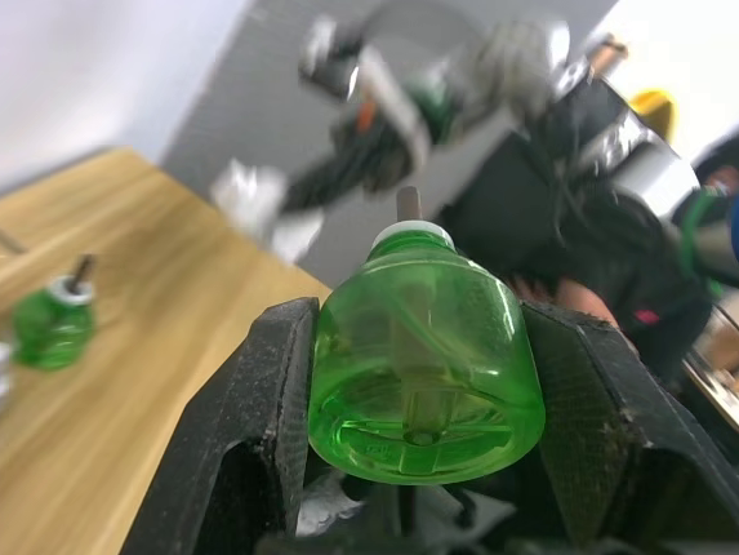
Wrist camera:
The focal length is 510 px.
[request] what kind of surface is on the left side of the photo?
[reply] a light wooden tabletop
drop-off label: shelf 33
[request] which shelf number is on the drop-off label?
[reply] the label says shelf 33.
[request] Next: the spot at column 9, row 236 or the spot at column 655, row 536, which is closer to the camera?
[reply] spot at column 655, row 536
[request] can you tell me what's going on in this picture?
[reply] a black gripper is holding a clear green container with a white collar and a dark stem, with a similar one on a wooden table and a blurry robot arm and person behind.
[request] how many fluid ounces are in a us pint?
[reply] there are 16 us fluid ounces in a us pint.
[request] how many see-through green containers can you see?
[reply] there are two see-through green containers.
[request] What's the spatial distance between the spot at column 590, row 320 and the green bottle located at column 423, row 368 (centimetres)?
[reply] 3.0
